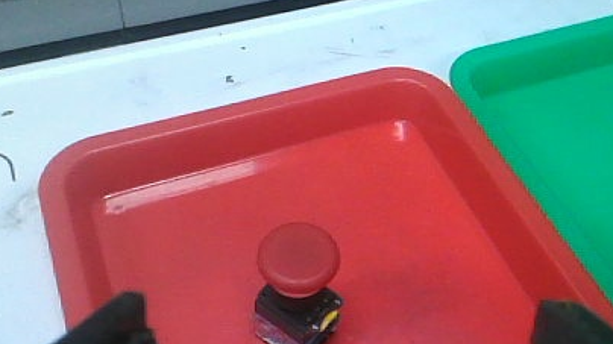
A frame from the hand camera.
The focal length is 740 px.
A grasp on the round red cap requires a jaw opening of about 1.4 inches.
The photo places the round red cap at a depth of 13.3 inches.
